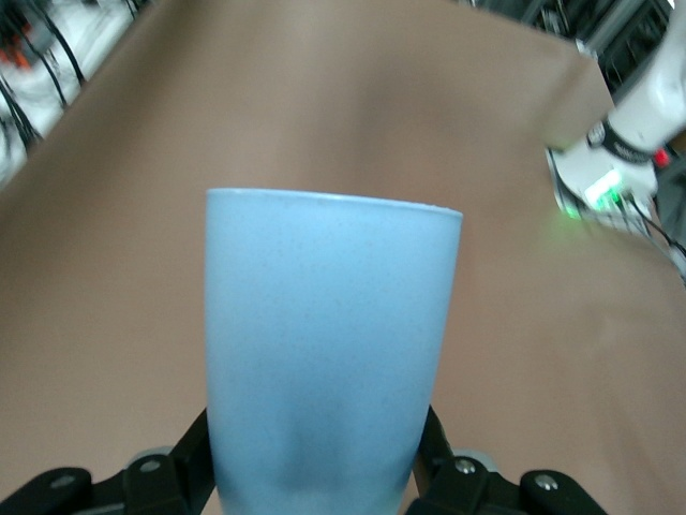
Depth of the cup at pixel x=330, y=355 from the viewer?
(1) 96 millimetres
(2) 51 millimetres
(1)
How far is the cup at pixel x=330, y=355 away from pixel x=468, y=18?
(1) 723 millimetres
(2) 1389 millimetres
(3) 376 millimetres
(2)
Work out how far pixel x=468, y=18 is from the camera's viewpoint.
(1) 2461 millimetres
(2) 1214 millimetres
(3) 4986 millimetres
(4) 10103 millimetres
(2)
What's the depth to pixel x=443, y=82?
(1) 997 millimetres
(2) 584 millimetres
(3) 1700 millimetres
(1)
